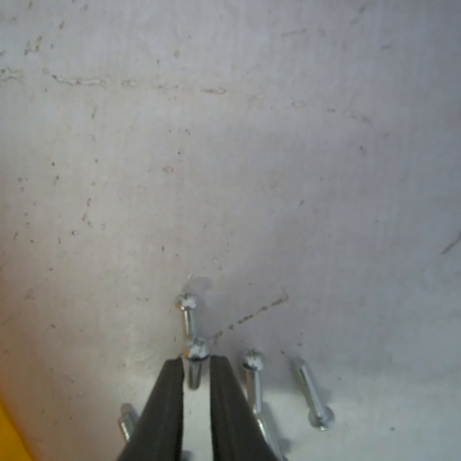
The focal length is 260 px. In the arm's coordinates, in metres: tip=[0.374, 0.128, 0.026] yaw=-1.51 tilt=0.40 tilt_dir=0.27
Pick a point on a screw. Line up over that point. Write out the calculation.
Screw: pixel (195, 373)
Going straight down, the gripper lands at: (197, 359)
Gap right in the image ≈ 0.000 m
Gap up in the image ≈ -0.006 m
Image right, in the arm's axes = (cos(yaw), sin(yaw)) = (cos(-1.51), sin(-1.51)) = (0.061, -0.998)
Image up, in the arm's axes = (-sin(yaw), cos(yaw)) = (0.998, 0.061)
Move = gap right × image right + gap up × image up = 0.000 × (0.061, -0.998) + (-0.006) × (0.998, 0.061) = (-0.006, 0.000) m
Target = tip + move = (0.374, 0.128) + (-0.006, 0.000) = (0.368, 0.128) m
Length of the move = √((-0.006)² + 0.000²) = 0.006 m
Lined up already (within 0.02 m)? 0.006 < 0.02, so yes
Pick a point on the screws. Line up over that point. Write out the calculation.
Screws: pixel (312, 393)
Going straight down, the gripper lands at: (197, 359)
Gap right in the image ≈ 0.047 m
Gap up in the image ≈ -0.012 m
Image right, in the arm's axes = (cos(yaw), sin(yaw)) = (cos(-1.51), sin(-1.51)) = (0.061, -0.998)
Image up, in the arm's axes = (-sin(yaw), cos(yaw)) = (0.998, 0.061)
Move = gap right × image right + gap up × image up = 0.047 × (0.061, -0.998) + (-0.012) × (0.998, 0.061) = (-0.009, -0.048) m
Target = tip + move = (0.374, 0.128) + (-0.009, -0.048) = (0.365, 0.080) m
Length of the move = √((-0.009)² + (-0.048)²) = 0.049 m
Lined up already (within 0.02 m)? 0.049 ≥ 0.02, so no
